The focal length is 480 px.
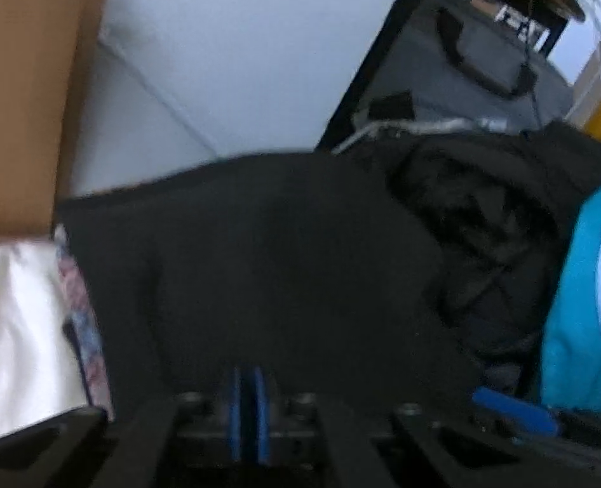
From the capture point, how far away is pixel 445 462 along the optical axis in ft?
0.24

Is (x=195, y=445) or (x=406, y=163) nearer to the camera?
(x=195, y=445)

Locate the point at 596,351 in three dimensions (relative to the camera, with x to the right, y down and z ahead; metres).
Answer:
(0.202, 0.068, 0.267)

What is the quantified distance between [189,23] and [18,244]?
18.5 centimetres

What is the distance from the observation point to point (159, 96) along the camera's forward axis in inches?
11.21

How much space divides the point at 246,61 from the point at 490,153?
0.20 m

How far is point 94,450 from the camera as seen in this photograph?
0.255ft

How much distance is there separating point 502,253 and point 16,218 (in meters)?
0.36

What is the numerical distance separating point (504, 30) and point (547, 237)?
1.140 ft

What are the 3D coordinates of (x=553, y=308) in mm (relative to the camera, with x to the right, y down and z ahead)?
(174, 41, 287)

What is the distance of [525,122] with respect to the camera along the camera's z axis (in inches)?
23.37

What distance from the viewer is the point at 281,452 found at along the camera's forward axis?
0.10 metres

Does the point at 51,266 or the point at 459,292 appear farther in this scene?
the point at 459,292

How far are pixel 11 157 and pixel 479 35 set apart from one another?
21.68 inches

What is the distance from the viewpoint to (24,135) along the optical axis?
0.23 metres

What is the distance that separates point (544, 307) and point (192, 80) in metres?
0.32

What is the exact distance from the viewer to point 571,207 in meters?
0.37

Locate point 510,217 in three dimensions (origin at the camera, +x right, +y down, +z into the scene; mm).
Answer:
(174, -23, 361)

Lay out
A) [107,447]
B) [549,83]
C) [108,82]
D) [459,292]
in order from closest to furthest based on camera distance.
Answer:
[107,447]
[108,82]
[459,292]
[549,83]

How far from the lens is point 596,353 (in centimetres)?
26.7

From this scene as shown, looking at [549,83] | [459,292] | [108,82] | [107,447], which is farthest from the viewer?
[549,83]

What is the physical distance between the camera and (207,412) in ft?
0.34

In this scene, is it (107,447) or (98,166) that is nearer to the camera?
(107,447)
